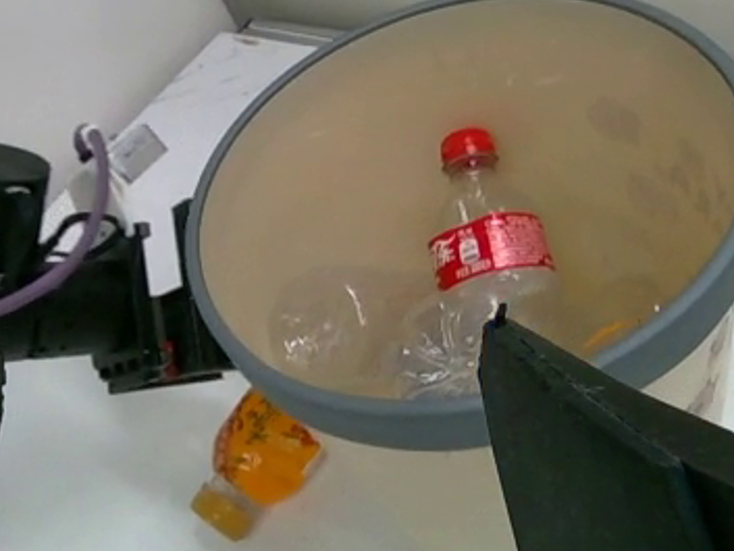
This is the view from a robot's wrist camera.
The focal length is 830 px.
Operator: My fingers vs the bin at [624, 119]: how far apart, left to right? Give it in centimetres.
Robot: 18.6 centimetres to the right to line up with the bin at [624, 119].
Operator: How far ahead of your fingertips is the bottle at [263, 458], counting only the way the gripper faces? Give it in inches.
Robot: 5.7 inches forward.
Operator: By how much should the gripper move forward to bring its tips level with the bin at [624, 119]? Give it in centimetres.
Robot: The bin at [624, 119] is 22.8 centimetres ahead.
